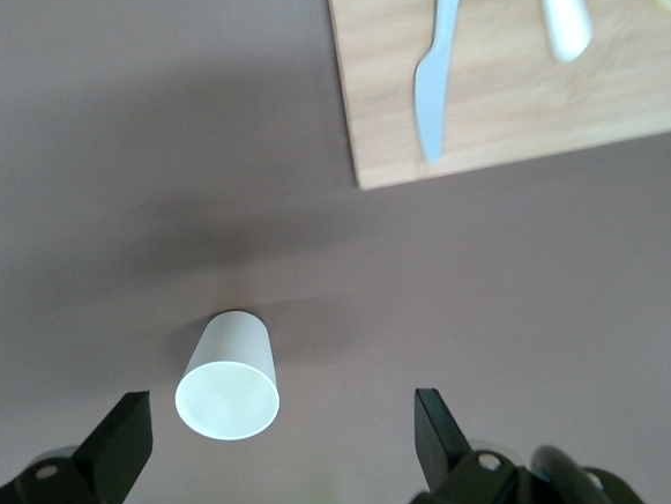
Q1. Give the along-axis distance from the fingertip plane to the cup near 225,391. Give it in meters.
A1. 0.173 meters

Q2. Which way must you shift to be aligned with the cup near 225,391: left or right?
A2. Left

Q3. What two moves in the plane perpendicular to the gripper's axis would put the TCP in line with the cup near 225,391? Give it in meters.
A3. 0.054 meters left; 0.082 meters down

